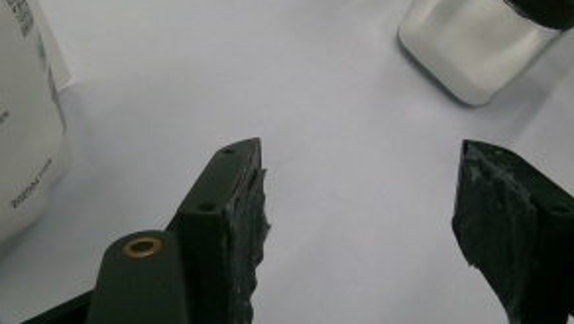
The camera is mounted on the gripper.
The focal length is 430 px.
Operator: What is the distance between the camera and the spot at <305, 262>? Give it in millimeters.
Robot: About 178mm from the camera.
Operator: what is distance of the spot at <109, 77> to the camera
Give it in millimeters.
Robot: Somewhere near 202mm.
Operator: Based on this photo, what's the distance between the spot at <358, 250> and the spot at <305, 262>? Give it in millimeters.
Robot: Approximately 25mm.
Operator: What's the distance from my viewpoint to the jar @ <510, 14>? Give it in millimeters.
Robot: 193mm or so.
